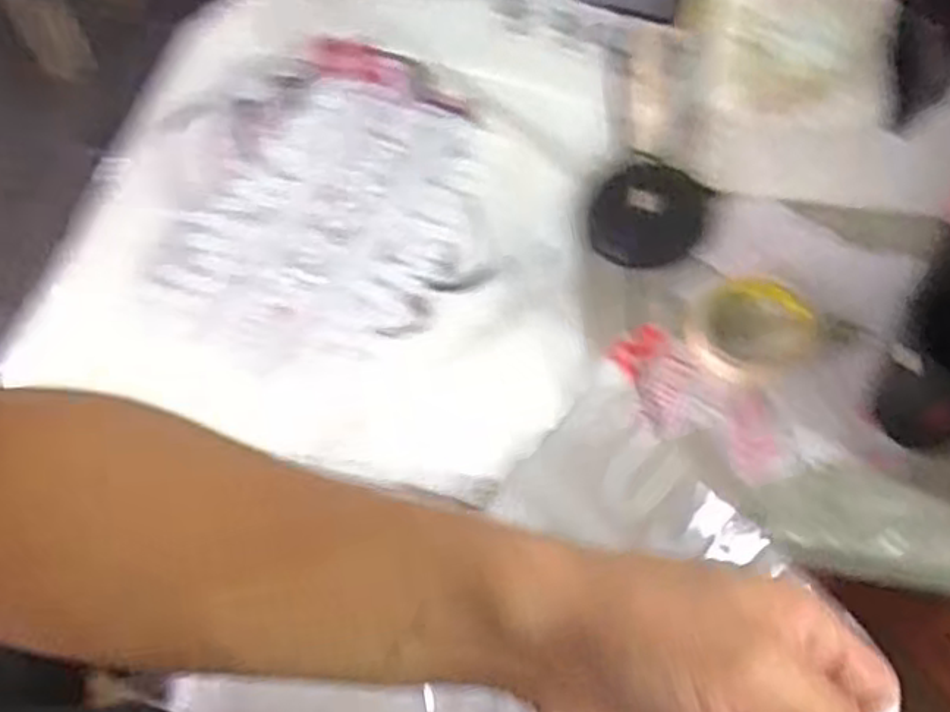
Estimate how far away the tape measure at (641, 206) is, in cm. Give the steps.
Edges: (587, 211), (711, 211)
Physical span ≈ 10.2 cm
Span in pixels = 711 - 587 = 124 px
Focal length ≈ 910 px
Distance = focal length × physical span / span in pixels = 910 × 10.2 / 124 = 74.9 cm
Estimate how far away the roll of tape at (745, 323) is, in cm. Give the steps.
Edges: (685, 329), (820, 329)
Physical span ≈ 10.5 cm
Span in pixels = 820 - 685 = 135 px
Distance = focal length × physical span / span in pixels = 910 × 10.5 / 135 = 70.8 cm
